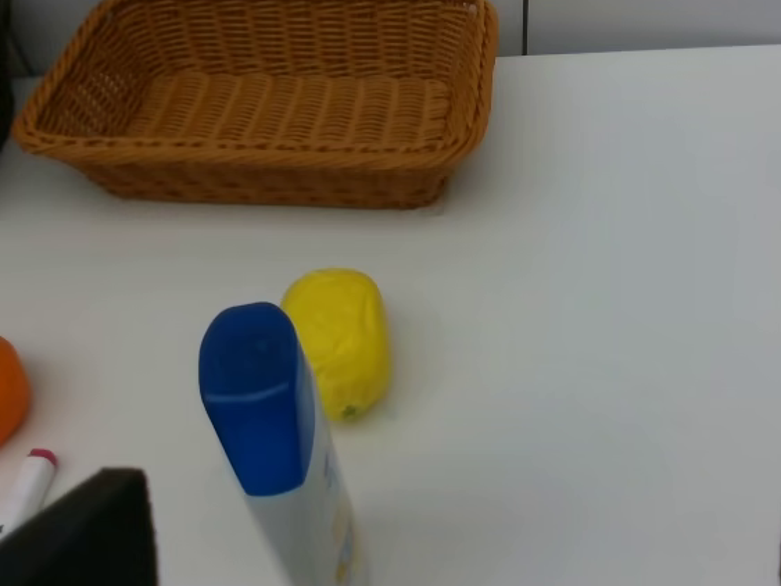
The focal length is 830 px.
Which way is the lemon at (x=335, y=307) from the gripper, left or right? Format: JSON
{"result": "left"}
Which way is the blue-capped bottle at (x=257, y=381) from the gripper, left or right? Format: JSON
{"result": "left"}
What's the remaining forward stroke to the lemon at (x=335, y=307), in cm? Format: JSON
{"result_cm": 29.2}
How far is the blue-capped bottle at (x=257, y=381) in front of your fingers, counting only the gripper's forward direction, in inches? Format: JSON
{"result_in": 4.7}
